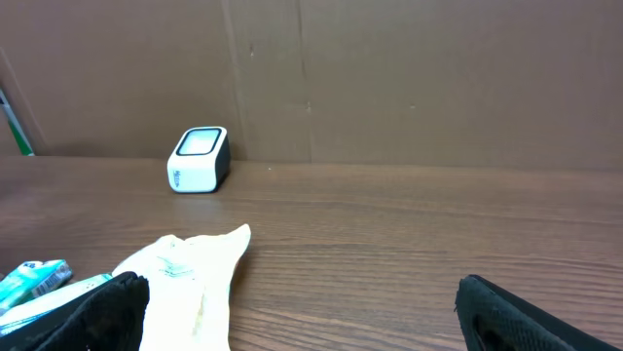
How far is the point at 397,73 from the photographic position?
545 mm

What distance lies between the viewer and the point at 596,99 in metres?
0.487

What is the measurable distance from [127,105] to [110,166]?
5.74 inches

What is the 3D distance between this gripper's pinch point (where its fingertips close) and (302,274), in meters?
0.280

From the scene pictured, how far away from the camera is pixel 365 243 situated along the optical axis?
40.3cm

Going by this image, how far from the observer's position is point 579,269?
13.17 inches

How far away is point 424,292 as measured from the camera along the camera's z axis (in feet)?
1.067

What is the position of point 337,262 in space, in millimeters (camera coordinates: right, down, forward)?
(34, 105, 375)

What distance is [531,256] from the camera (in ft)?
1.175

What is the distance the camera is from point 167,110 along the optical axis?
699 millimetres

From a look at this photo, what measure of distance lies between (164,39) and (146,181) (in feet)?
0.946

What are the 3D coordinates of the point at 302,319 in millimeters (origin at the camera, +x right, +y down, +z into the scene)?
(-6, 142, 307)

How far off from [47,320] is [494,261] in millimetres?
399

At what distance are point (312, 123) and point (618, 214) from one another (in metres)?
0.477

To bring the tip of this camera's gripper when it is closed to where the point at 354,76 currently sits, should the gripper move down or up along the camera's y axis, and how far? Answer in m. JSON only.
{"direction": "up", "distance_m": 0.209}

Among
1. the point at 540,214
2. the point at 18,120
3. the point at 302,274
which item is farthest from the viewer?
the point at 18,120

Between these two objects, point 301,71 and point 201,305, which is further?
point 301,71

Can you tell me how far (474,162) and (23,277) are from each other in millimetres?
673

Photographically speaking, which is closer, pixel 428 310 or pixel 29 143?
pixel 428 310

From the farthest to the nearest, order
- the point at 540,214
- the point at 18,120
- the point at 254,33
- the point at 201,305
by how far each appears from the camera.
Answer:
the point at 18,120, the point at 254,33, the point at 540,214, the point at 201,305

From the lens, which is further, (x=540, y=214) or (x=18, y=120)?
(x=18, y=120)

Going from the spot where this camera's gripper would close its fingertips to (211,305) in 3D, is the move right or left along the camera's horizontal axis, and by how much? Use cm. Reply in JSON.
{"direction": "left", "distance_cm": 8.7}

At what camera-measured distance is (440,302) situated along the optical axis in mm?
311

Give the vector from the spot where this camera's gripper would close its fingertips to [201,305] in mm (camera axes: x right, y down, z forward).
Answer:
(-97, 85, 191)

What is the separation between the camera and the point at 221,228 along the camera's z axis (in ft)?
1.507

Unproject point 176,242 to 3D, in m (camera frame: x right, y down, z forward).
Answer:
(-0.160, 0.083, 0.383)

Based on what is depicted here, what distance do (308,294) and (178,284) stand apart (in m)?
0.134
